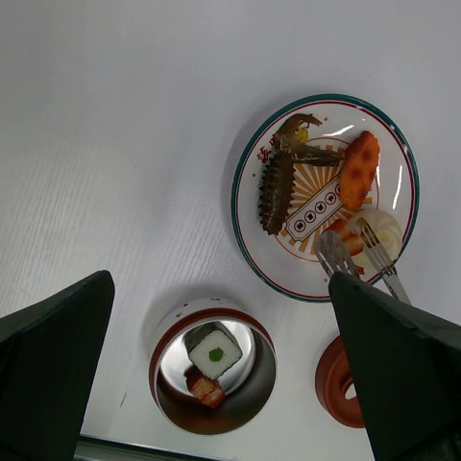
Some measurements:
What's the along-axis gap between the gripper tips and the plate at x=283, y=259 (m)? Answer: The forward offset of the plate at x=283, y=259 from the gripper's fingertips along the gripper's axis is 0.140 m.
Where is the plate at x=283, y=259 left-right relative to the gripper fingers, and how far (m)? Answer: The lateral move that lines the hand up with the plate at x=283, y=259 is 0.055 m right.
